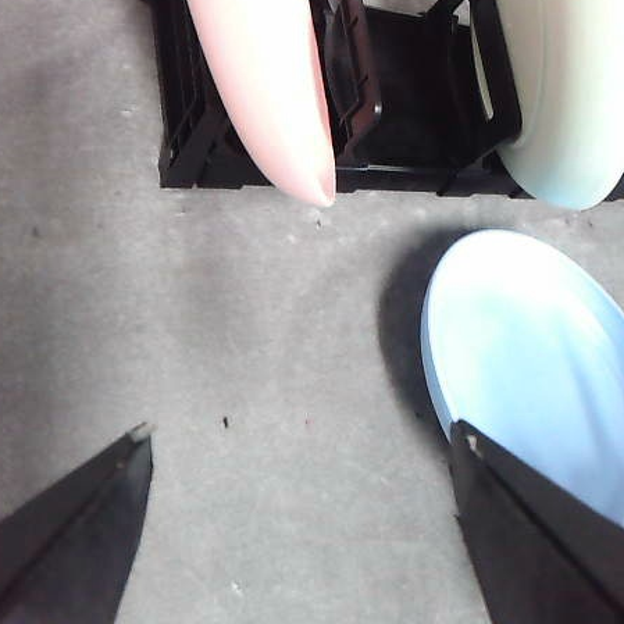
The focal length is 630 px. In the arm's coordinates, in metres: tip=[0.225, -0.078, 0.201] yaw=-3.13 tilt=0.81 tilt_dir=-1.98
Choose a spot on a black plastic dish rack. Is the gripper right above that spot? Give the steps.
Black plastic dish rack: pixel (403, 97)
Spot straight below the gripper: (143, 495)
Offset right in the image: about 0.134 m
Offset up in the image: about 0.233 m
Image right, in the arm's axes = (cos(yaw), sin(yaw)) = (cos(-3.13), sin(-3.13)) = (-1.000, -0.012)
Image up, in the arm's axes = (-sin(yaw), cos(yaw)) = (0.012, -1.000)
Move = offset right * image right + offset up * image up = 0.134 * (-1.000, -0.012) + 0.233 * (0.012, -1.000) = (-0.131, -0.235) m
New position = tip + move = (0.225, -0.078) + (-0.131, -0.235) = (0.094, -0.313) m
Length of the move = sqrt((-0.131)^2 + (-0.235)^2) = 0.269 m
Lined up (within 0.02 m)? 0.269 >= 0.02, so no
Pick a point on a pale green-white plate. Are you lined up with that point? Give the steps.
Pale green-white plate: pixel (570, 75)
Spot straight below the gripper: (143, 495)
Offset right in the image: about 0.136 m
Offset up in the image: about 0.160 m
Image right, in the arm's axes = (cos(yaw), sin(yaw)) = (cos(-3.13), sin(-3.13)) = (-1.000, -0.012)
Image up, in the arm's axes = (-sin(yaw), cos(yaw)) = (0.012, -1.000)
Move = offset right * image right + offset up * image up = 0.136 * (-1.000, -0.012) + 0.160 * (0.012, -1.000) = (-0.134, -0.162) m
New position = tip + move = (0.225, -0.078) + (-0.134, -0.162) = (0.091, -0.240) m
Length of the move = sqrt((-0.134)^2 + (-0.162)^2) = 0.210 m
Lined up (within 0.02 m)? 0.210 >= 0.02, so no
